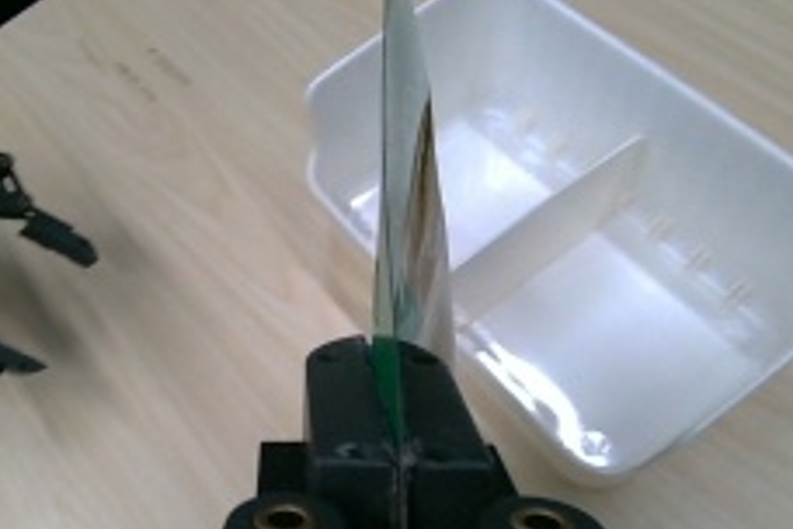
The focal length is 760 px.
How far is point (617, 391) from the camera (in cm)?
37.0
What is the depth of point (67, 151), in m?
0.511
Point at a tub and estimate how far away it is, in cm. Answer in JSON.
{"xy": [756, 332], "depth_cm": 36.2}
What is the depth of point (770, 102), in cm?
42.6
